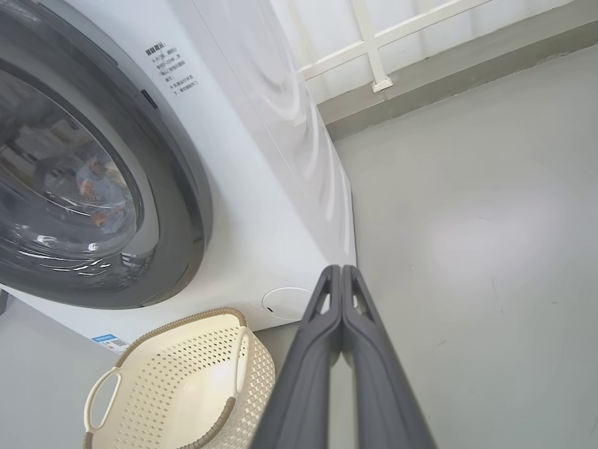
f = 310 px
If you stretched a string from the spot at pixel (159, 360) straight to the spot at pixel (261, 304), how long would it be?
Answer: 24 centimeters
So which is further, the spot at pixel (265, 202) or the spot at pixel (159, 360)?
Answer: The spot at pixel (159, 360) is further.
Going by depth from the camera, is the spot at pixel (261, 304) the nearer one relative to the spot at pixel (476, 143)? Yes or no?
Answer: yes
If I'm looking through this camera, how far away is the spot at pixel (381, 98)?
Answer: Depth: 97 centimeters.
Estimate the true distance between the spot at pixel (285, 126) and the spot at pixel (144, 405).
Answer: My estimate is 55 centimeters.
